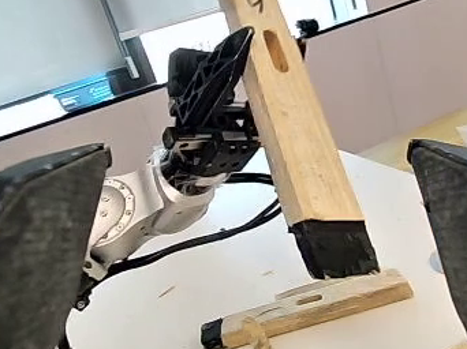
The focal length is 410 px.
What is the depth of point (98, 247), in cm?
32.4
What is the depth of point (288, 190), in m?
0.22
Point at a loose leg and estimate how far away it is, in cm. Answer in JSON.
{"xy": [306, 307], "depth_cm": 48.0}
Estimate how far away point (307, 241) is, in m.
0.21
